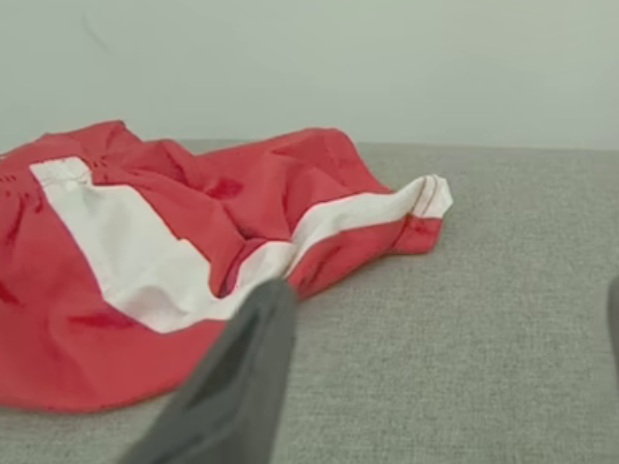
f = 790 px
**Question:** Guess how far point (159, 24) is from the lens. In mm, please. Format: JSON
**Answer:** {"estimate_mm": 622}

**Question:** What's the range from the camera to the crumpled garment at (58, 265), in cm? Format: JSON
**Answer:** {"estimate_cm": 32.2}

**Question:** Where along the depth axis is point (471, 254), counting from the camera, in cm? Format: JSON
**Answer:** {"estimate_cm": 33.1}

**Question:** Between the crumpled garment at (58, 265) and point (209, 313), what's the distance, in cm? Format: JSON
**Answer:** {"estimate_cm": 7.0}

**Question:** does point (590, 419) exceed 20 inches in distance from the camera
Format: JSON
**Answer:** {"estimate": false}

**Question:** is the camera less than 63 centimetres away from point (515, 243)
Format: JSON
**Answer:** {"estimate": true}

